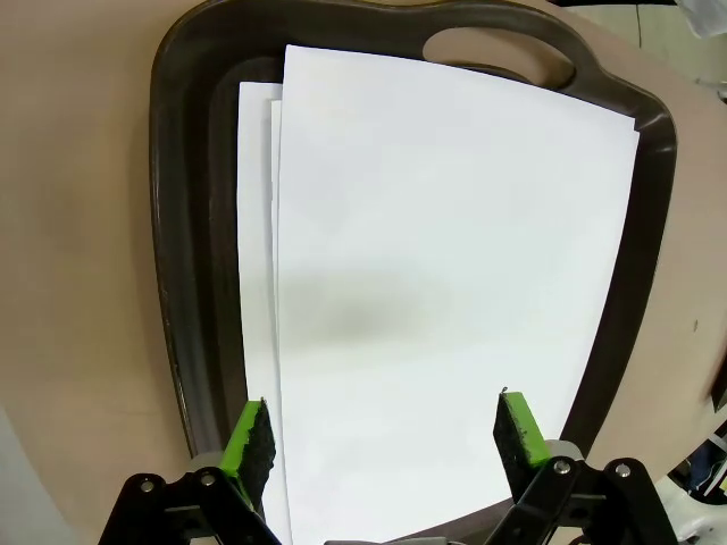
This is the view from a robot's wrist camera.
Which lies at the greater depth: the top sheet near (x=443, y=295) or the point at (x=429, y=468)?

point at (x=429, y=468)

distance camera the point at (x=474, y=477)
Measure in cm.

28.2

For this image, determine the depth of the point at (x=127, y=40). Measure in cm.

11.3

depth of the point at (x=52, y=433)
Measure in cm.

15.6

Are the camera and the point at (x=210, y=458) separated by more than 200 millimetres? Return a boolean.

False

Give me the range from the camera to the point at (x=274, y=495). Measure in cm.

21.8

